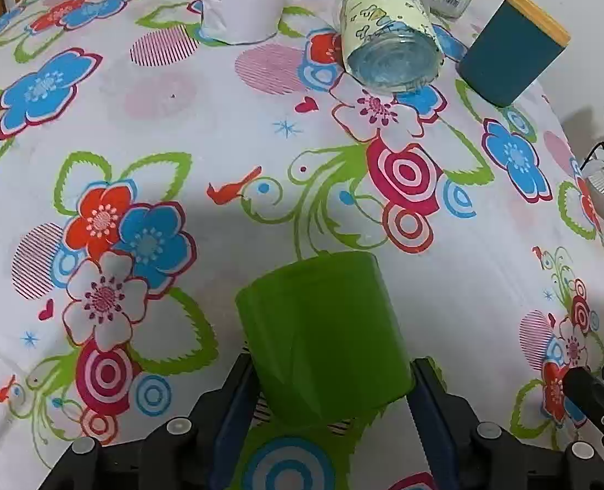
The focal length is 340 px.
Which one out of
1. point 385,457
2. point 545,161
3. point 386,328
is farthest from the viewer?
point 545,161

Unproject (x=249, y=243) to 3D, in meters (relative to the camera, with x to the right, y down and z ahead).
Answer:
(-0.023, -0.001, 0.149)

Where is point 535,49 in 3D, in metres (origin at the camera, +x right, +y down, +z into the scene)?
(0.187, -0.172, 0.197)

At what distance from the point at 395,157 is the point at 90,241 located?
0.171 metres

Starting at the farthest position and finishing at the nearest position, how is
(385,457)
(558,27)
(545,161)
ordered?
1. (545,161)
2. (558,27)
3. (385,457)

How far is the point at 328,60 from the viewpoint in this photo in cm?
22.5

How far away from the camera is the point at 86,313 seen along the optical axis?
120 mm

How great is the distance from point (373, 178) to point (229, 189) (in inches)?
3.05

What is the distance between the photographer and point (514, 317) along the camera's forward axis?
16.3 cm

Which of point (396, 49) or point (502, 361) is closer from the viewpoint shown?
point (502, 361)

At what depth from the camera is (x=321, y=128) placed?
18.9 cm

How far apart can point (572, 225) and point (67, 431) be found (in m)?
0.361

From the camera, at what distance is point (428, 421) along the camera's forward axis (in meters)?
0.085

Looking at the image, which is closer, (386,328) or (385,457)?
(386,328)

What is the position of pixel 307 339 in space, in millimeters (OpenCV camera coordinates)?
(1, 26, 90)

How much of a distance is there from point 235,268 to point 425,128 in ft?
0.531

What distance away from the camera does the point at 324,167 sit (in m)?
0.177

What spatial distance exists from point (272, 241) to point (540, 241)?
186mm

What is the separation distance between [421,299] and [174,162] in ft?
0.462

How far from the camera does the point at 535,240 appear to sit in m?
0.195

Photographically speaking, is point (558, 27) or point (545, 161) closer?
point (558, 27)

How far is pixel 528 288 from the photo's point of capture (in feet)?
0.573

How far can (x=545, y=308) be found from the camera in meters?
0.172
